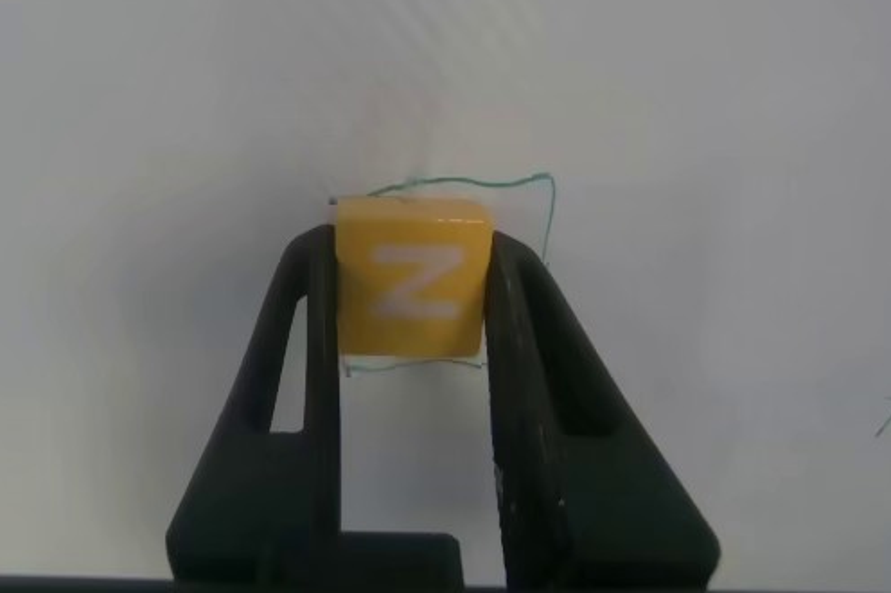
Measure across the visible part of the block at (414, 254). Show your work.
Actual size ≈ 3.3 cm
Endpoints: (414, 198), (414, 356)
Size in the image = 356 - 198 = 158 px
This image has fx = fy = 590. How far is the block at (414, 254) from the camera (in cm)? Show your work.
Depth = focal length * actual size / size in the image = 590 * 3.3 / 158 = 12.3 cm
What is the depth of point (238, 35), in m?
0.117
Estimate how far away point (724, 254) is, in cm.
14.3
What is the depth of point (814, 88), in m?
0.128
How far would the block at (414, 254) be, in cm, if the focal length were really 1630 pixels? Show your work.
Depth = focal length * actual size / size in the image = 1630 * 3.3 / 158 = 34.0 cm
